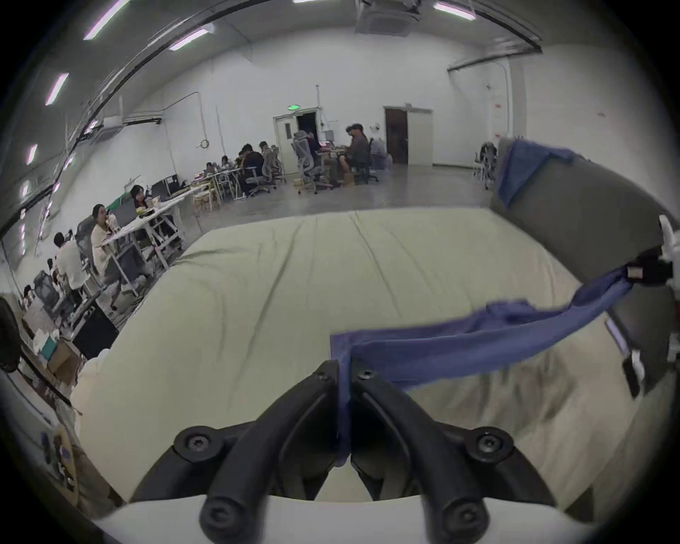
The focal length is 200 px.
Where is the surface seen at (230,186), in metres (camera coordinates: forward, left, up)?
(4.162, 2.665, 2.088)

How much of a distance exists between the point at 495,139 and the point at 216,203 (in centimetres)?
912.7

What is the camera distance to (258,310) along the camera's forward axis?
55.8 centimetres

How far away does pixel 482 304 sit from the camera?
488 millimetres

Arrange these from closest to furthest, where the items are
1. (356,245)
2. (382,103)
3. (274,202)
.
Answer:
(356,245)
(274,202)
(382,103)

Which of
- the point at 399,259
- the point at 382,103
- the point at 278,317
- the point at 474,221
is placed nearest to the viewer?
the point at 278,317

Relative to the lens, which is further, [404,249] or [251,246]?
[251,246]

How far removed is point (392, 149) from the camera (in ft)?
19.042

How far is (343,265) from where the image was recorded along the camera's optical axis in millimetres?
705

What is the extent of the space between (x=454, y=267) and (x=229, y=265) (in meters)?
0.882

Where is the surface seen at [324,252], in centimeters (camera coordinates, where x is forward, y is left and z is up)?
(78.7, 6.3, 7.8)

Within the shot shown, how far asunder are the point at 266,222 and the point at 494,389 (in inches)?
50.01

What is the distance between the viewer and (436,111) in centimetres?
485.1

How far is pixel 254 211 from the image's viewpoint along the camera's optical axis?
3.205 meters

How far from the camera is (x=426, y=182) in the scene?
4.036m

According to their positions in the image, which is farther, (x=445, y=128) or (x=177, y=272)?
(x=445, y=128)

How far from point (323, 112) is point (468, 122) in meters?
5.141

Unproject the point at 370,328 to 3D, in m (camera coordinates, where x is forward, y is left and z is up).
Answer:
(0.478, -0.075, -0.137)

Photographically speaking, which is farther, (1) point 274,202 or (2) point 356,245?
(1) point 274,202

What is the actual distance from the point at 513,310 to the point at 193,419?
0.864 meters

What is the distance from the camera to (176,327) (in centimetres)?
51.5

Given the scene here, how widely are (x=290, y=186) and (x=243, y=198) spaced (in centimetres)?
116.6

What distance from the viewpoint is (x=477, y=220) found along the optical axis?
0.954 meters
